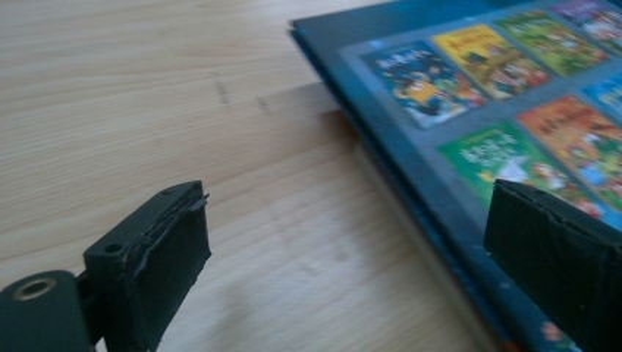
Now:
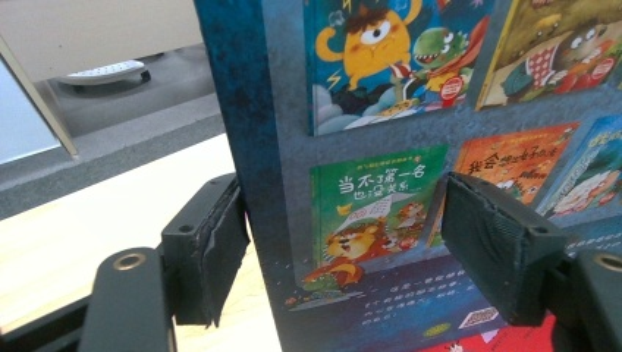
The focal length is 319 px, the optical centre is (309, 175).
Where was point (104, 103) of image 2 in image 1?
out of view
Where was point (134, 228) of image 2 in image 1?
out of view
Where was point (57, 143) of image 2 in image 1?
out of view
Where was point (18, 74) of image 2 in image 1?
out of view
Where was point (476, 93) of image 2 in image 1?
moved
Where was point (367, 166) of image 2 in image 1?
moved
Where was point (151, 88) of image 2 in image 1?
out of view
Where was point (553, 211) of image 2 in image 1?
out of view
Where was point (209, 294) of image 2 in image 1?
on the gripper
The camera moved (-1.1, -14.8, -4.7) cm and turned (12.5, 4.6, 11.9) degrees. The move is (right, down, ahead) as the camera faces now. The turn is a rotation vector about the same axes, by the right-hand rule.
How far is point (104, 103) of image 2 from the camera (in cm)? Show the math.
Match in image 1: out of view, so can't triangulate
Depth by eye ~ 160.7 cm
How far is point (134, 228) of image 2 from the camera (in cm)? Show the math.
Match in image 1: out of view, so can't triangulate
Depth by eye ~ 34.0 cm
